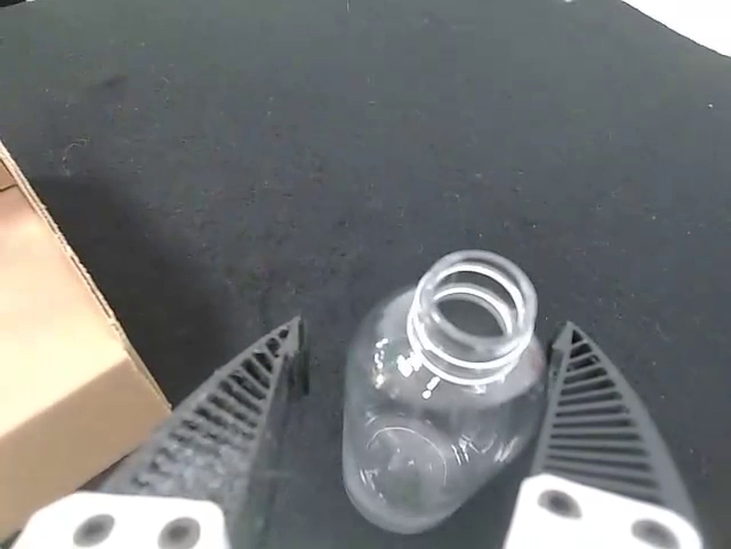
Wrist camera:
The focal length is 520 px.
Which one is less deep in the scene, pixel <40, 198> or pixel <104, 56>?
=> Pixel <40, 198>
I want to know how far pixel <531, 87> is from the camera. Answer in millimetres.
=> Roughly 287 millimeters
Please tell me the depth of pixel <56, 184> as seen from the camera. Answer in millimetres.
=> Roughly 245 millimeters
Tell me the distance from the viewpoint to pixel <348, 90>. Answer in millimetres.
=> Roughly 284 millimeters
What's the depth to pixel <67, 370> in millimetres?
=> Roughly 189 millimeters
